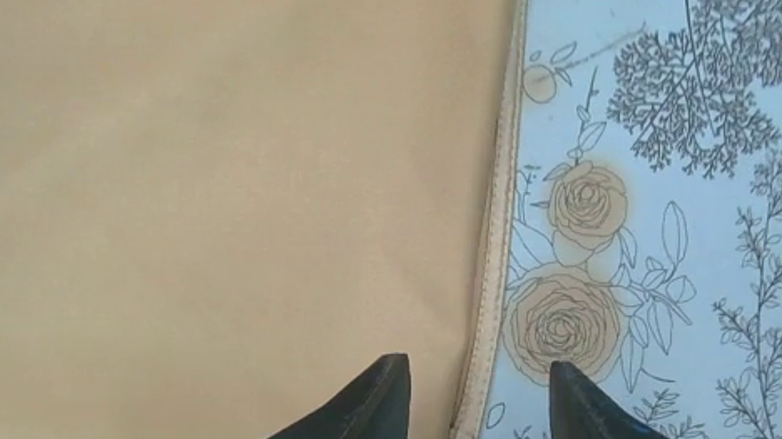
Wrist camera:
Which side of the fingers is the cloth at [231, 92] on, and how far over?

Left 7.9cm.

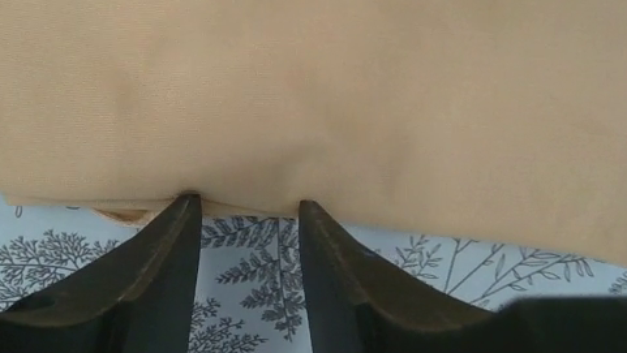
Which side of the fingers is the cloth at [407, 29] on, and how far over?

Right 4.5cm.

